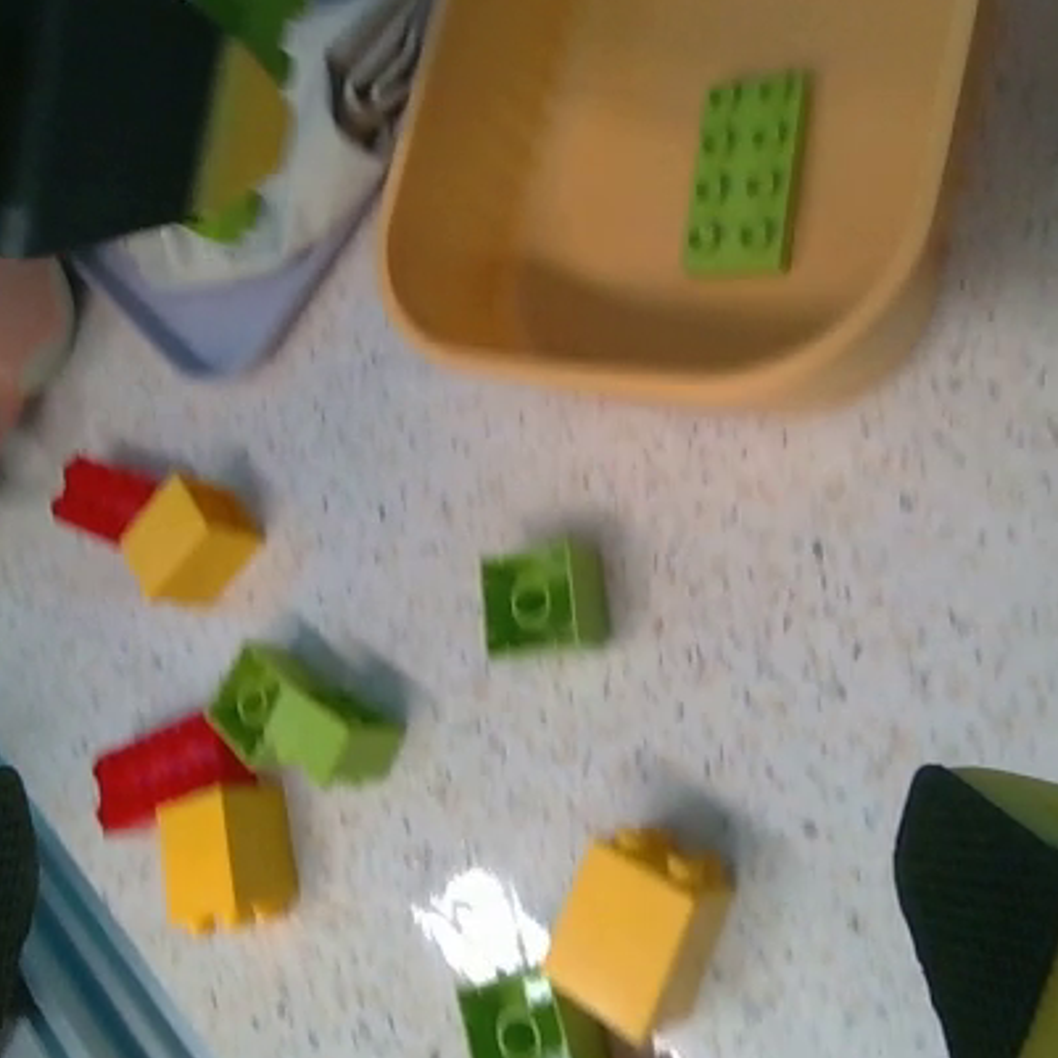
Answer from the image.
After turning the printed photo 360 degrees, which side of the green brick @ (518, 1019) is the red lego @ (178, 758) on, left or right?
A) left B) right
A) left
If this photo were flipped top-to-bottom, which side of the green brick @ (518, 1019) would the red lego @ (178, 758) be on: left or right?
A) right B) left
B) left
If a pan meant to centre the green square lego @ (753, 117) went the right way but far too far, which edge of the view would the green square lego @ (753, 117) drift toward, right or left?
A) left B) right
A) left
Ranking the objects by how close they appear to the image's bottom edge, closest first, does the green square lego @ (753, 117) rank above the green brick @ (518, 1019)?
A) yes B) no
B) no
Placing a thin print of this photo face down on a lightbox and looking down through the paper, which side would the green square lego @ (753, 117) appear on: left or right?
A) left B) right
A) left
